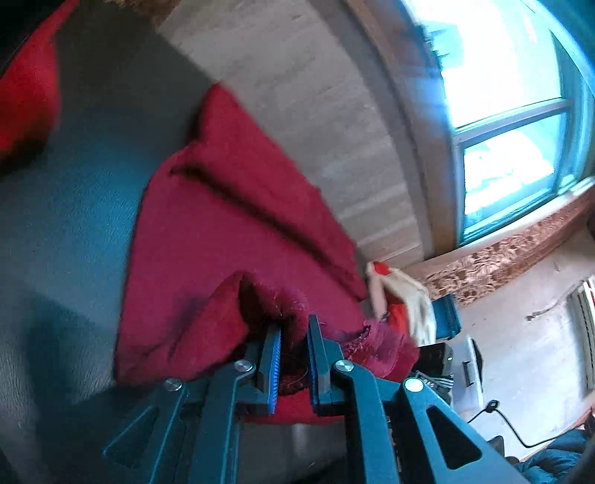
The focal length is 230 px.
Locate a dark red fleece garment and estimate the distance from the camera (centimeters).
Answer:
[238,223], 21.7 centimeters

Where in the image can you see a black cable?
(492, 406)

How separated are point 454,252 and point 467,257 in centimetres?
7.5

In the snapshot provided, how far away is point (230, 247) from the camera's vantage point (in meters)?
0.199

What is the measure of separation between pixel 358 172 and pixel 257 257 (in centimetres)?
48.8

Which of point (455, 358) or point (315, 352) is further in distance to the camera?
point (455, 358)

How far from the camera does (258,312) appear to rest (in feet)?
0.380

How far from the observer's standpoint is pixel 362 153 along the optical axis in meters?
0.542

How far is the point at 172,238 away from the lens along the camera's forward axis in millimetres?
152

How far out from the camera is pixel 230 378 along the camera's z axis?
68mm

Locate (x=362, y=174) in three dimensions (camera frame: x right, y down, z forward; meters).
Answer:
(0.198, -0.229, 0.599)

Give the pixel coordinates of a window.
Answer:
(513, 123)

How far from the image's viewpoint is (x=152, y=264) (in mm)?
132

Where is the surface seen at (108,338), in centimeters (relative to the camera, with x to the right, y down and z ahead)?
(-10.2, 4.6, 9.1)

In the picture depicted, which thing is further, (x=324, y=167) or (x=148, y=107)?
(x=324, y=167)

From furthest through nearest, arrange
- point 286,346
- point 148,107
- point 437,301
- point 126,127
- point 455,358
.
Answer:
point 437,301
point 455,358
point 148,107
point 126,127
point 286,346

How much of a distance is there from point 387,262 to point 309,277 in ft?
2.626

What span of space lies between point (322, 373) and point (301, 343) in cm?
3.4

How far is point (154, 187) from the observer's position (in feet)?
0.488

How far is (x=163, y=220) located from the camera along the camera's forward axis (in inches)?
5.86
